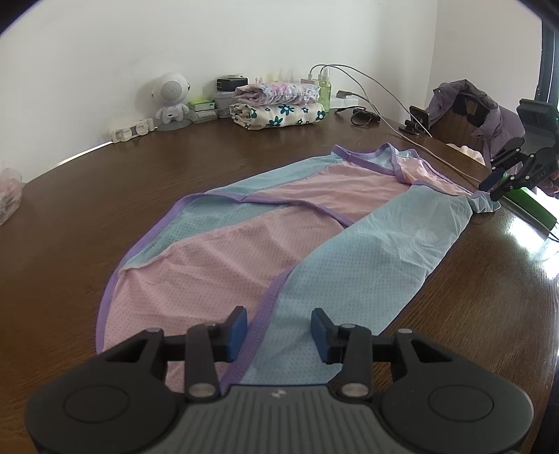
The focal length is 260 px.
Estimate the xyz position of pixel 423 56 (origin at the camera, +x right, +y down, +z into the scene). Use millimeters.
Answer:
(733, -989, 881)

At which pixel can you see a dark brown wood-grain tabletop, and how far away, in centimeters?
[104,195], 29.4 centimeters

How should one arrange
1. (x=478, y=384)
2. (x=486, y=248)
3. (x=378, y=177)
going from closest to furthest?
(x=478, y=384), (x=486, y=248), (x=378, y=177)

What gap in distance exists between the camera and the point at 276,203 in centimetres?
26.9

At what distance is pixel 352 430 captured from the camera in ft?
0.14

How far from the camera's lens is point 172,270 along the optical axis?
0.20m

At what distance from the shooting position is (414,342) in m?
0.08

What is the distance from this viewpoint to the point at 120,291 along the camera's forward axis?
17.7cm

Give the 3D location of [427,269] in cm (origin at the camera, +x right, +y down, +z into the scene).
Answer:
(13.0, 1.5, 20.2)

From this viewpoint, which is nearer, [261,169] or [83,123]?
[261,169]

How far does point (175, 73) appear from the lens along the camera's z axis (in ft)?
1.45

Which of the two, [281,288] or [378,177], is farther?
[378,177]

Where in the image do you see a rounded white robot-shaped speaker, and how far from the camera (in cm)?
(171, 99), 46.0 cm

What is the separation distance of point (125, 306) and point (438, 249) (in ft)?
0.93

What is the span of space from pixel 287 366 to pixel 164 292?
0.344 feet

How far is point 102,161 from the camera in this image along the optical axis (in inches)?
15.23

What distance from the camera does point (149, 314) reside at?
16.5 centimetres

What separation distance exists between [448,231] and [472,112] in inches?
36.41

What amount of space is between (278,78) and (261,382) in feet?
2.50
